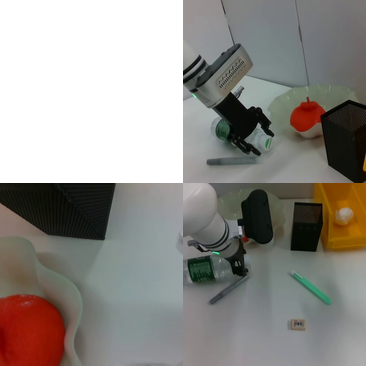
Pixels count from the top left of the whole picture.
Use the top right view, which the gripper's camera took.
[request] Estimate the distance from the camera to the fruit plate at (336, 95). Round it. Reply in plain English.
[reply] I'd say 61 centimeters.
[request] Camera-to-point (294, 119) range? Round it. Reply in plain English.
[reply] It's roughly 52 centimeters from the lens.
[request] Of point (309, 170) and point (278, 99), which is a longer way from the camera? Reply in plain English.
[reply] Point (278, 99) is the more distant one.
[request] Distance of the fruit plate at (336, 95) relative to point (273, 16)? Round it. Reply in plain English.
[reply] Straight line: 33 centimeters.
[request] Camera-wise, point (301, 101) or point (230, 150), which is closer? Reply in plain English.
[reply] It's point (230, 150).
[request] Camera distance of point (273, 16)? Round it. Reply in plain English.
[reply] That's 74 centimeters.
